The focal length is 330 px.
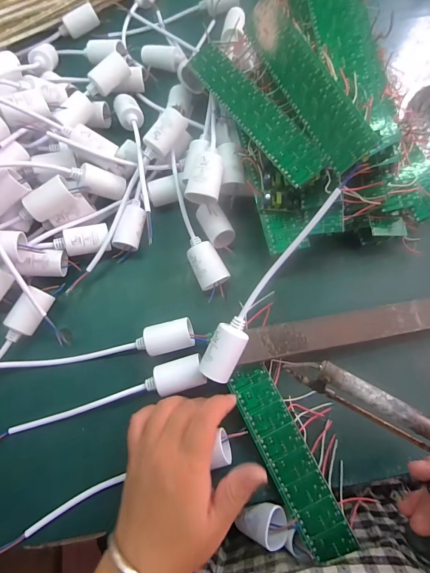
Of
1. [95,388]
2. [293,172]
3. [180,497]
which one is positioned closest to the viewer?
[180,497]

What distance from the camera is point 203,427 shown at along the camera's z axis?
0.25 meters

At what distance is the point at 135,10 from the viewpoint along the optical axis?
1.445ft

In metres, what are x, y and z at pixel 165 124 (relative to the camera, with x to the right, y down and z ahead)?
(-0.050, -0.163, 0.323)

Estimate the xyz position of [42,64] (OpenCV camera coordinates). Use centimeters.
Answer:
(-20.8, -26.8, 38.8)

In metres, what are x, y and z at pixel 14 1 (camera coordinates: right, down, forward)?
(-0.258, -0.367, 0.411)

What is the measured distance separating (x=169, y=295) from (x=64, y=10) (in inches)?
15.88

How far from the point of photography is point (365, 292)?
347 millimetres

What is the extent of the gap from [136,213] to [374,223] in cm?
24.3

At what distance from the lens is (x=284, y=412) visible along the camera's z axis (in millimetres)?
294

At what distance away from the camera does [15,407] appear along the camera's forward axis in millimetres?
361

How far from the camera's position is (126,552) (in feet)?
0.75

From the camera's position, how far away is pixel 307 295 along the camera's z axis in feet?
1.12

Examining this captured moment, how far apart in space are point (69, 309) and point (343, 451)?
0.973 ft

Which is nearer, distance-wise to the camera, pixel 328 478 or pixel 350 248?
pixel 328 478

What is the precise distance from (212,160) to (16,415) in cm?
33.8

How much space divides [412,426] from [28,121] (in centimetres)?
39.9

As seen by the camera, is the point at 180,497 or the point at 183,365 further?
the point at 183,365

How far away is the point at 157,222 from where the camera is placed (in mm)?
357

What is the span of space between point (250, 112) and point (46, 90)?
225mm

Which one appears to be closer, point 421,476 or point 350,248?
point 421,476

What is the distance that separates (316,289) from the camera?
343 millimetres

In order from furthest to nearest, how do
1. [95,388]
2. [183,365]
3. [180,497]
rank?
[95,388] > [183,365] > [180,497]
